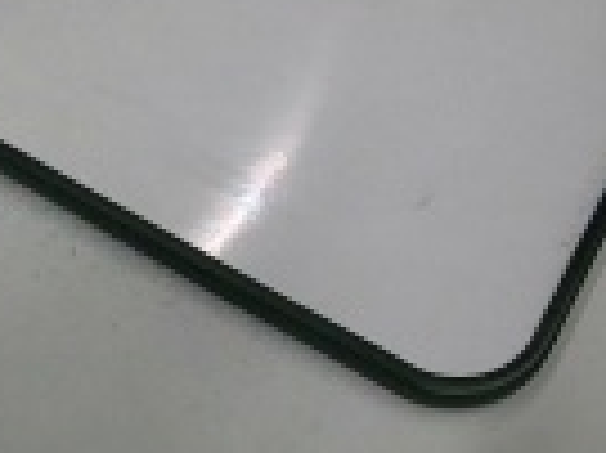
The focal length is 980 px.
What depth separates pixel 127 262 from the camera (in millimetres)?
164

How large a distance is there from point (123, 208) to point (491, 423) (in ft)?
0.232

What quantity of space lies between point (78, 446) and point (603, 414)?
8.2 cm

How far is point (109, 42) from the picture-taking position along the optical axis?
0.634 feet

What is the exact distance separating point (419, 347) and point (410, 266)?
16 mm

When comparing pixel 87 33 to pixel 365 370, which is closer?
pixel 365 370

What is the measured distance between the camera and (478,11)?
0.697ft

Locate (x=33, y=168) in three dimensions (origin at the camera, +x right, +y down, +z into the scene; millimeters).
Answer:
(-47, -10, 171)

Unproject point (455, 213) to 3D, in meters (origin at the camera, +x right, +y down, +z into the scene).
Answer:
(0.027, -0.003, 0.175)

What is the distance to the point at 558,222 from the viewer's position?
0.177 m

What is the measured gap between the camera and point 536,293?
167 mm

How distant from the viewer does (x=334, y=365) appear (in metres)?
0.156

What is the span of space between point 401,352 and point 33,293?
6.0 centimetres

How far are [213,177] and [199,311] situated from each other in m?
0.027

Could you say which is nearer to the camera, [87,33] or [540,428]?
[540,428]

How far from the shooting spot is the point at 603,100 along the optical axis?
0.199m

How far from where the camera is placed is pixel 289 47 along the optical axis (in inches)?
7.81

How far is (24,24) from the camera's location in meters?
0.194

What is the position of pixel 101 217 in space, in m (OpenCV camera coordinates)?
(-0.035, -0.002, 0.167)
